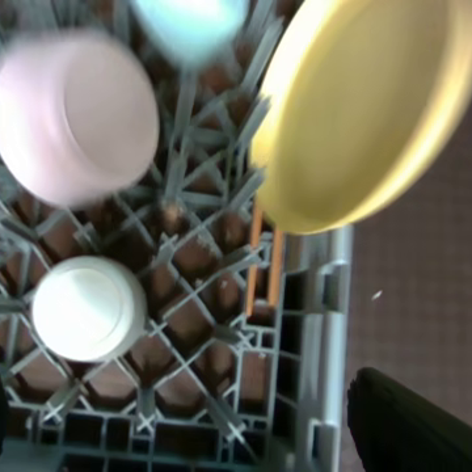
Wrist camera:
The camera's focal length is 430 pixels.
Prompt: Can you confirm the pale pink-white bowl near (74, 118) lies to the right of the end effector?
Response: No

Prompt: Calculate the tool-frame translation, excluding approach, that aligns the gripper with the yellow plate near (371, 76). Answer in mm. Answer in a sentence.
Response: The sideways and vertical offset from the gripper's axis to the yellow plate near (371, 76) is 121 millimeters right and 45 millimeters up.

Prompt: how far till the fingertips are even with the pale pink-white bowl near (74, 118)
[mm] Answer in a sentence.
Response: Depth-wise, along the approach, the pale pink-white bowl near (74, 118) lies in front of the fingers by 187 millimeters.

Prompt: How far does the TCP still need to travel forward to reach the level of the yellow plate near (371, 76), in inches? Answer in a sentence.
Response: Projected onto the approach axis, the distance from the fingertips to the yellow plate near (371, 76) comes to 8.3 inches.

